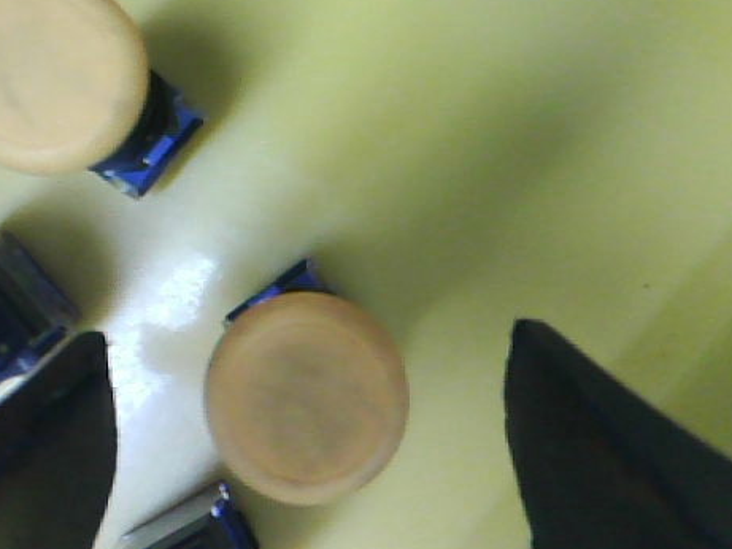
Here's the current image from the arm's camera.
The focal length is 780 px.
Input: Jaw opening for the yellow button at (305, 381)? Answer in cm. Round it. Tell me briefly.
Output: The yellow button at (305, 381): about 4cm.
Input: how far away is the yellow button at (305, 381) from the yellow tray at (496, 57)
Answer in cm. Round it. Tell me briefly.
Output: approx 12cm
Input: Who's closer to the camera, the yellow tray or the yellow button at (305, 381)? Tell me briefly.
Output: The yellow button, by the look of it.
